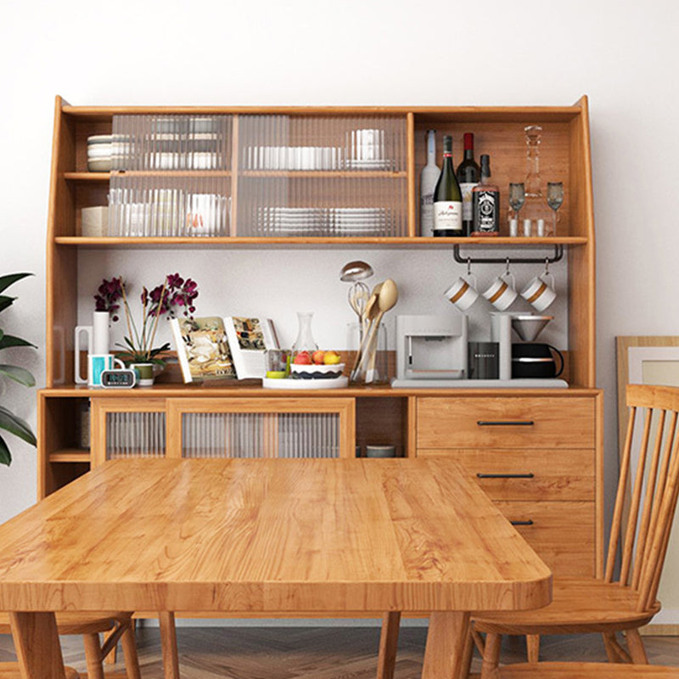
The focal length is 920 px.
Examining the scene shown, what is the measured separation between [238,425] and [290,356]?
1.25 ft

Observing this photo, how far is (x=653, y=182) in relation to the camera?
3.80 m

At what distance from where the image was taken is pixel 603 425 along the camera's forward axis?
11.9 ft

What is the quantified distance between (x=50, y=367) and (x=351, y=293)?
120 centimetres

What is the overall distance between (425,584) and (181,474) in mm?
1019

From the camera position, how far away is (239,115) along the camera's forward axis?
3.55m

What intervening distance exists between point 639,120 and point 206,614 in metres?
2.63

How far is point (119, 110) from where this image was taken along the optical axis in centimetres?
352

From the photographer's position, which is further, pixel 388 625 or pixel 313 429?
pixel 313 429

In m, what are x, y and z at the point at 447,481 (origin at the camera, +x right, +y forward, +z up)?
(0.23, 1.95, -0.30)

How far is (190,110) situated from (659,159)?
1925 millimetres

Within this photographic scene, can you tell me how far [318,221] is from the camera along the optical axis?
3.53m

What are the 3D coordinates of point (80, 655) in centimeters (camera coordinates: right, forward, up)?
(-91, 322, -111)

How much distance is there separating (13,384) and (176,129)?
1256 mm

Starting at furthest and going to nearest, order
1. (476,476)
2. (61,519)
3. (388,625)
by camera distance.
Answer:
1. (476,476)
2. (388,625)
3. (61,519)

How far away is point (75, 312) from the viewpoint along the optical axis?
378 centimetres

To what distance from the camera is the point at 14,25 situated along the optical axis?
3.81m

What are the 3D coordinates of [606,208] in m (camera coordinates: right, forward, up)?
(1.11, 3.80, 0.54)

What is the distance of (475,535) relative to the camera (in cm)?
142

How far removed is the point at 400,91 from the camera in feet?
12.5

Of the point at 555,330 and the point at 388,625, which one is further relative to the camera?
the point at 555,330

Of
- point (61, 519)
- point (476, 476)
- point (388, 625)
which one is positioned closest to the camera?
point (61, 519)

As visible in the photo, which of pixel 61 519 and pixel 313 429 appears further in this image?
pixel 313 429
